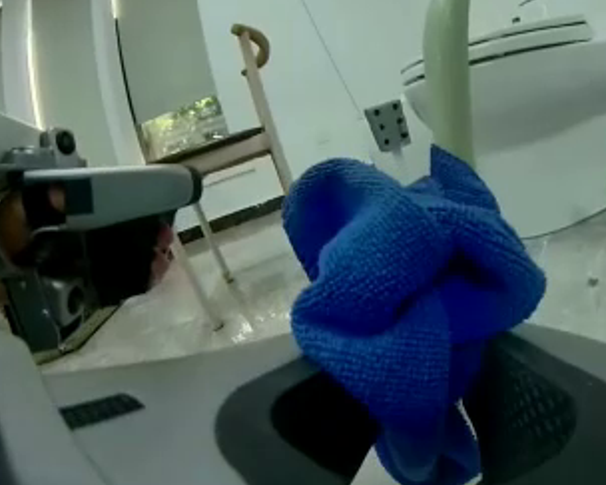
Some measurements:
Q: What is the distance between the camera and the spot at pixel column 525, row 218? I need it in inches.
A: That's 20.7 inches.
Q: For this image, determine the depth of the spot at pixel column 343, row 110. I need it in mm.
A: 2081 millimeters.
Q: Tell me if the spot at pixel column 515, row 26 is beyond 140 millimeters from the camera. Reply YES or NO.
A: YES
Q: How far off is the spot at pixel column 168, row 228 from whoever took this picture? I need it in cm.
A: Close to 21.8 centimeters.
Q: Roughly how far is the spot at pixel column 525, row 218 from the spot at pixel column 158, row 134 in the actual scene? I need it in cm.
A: That's roughly 256.7 centimeters.
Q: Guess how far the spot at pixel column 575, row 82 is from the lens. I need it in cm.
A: It's about 35.5 centimeters away.
